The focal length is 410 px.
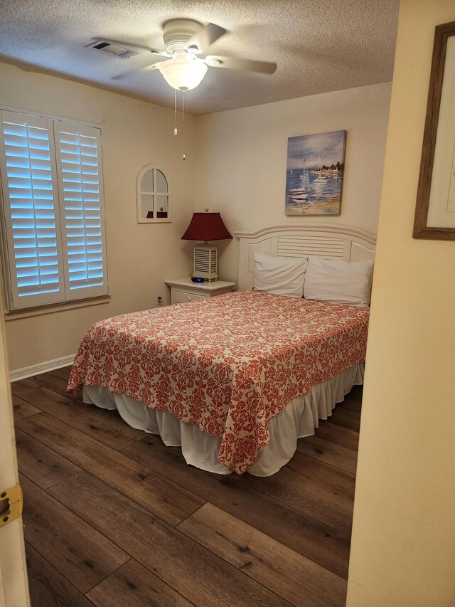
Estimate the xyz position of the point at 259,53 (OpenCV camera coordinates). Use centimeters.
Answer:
(23, -178, 291)

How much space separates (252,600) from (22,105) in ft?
12.2

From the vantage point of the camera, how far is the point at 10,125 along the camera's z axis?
325 centimetres

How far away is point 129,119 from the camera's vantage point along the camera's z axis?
417 cm

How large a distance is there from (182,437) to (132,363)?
1.97 ft

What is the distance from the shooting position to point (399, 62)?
0.97 meters

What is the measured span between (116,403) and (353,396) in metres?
1.91

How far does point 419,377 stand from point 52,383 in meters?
3.29

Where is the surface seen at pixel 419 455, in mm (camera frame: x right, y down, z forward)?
(501, 394, 1068)

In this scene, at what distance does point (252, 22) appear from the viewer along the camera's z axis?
244 cm

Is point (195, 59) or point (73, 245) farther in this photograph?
point (73, 245)

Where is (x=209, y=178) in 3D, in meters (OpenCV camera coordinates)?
(-0.22, -1.49, 4.93)

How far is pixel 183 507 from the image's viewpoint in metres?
2.10

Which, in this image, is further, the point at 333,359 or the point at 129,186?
the point at 129,186

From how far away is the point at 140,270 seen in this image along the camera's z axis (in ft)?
14.9

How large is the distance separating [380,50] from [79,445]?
10.9ft

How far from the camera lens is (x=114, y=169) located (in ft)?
13.5

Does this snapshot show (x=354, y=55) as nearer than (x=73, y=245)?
Yes

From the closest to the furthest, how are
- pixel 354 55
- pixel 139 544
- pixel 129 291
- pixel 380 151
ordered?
pixel 139 544, pixel 354 55, pixel 380 151, pixel 129 291

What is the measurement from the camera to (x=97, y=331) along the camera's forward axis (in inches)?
116

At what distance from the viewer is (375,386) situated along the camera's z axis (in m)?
1.12

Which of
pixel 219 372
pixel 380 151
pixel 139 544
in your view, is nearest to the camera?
pixel 139 544

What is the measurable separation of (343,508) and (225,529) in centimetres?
62
